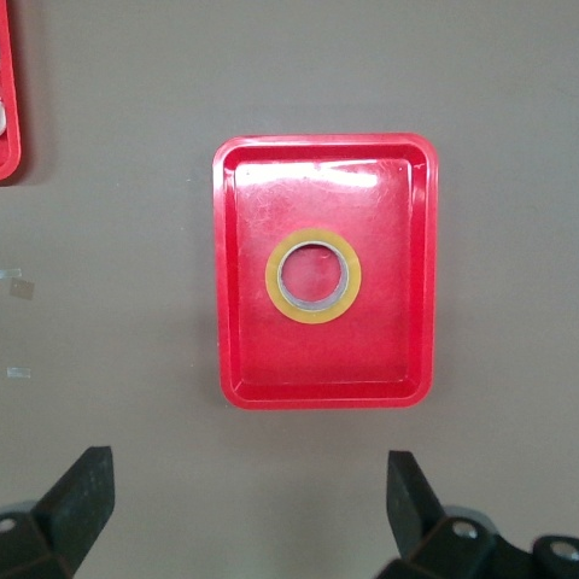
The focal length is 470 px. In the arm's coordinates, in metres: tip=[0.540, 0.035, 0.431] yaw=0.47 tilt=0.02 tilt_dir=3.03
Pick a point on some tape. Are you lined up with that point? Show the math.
Tape: at (323, 310)
Going straight down, the gripper lands at: (278, 307)
Offset right in the picture ≈ 0.053 m
Offset up in the picture ≈ -0.003 m
Picture right, in the arm's axes = (cos(yaw), sin(yaw)) = (cos(0.47), sin(0.47)) = (0.892, 0.453)
Picture up, in the arm's axes = (-sin(yaw), cos(yaw)) = (-0.453, 0.892)
Move = offset right × picture right + offset up × picture up = 0.053 × (0.892, 0.453) + (-0.003) × (-0.453, 0.892) = (0.049, 0.021) m
Target = tip + move = (0.540, 0.035) + (0.049, 0.021) = (0.589, 0.056) m
Length of the move = √(0.049² + 0.021²) = 0.053 m
Lined up (within 0.02 m)? 0.053 ≥ 0.02, so no
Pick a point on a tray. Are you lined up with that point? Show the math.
Tray: at (319, 211)
Going straight down, the gripper lands at: (278, 307)
Offset right in the picture ≈ 0.051 m
Offset up in the picture ≈ 0.113 m
Picture right, in the arm's axes = (cos(yaw), sin(yaw)) = (cos(0.47), sin(0.47)) = (0.892, 0.453)
Picture up, in the arm's axes = (-sin(yaw), cos(yaw)) = (-0.453, 0.892)
Move = offset right × picture right + offset up × picture up = 0.051 × (0.892, 0.453) + 0.113 × (-0.453, 0.892) = (-0.006, 0.124) m
Target = tip + move = (0.540, 0.035) + (-0.006, 0.124) = (0.534, 0.159) m
Length of the move = √((-0.006)² + 0.124²) = 0.124 m
Lined up (within 0.02 m)? 0.124 ≥ 0.02, so no
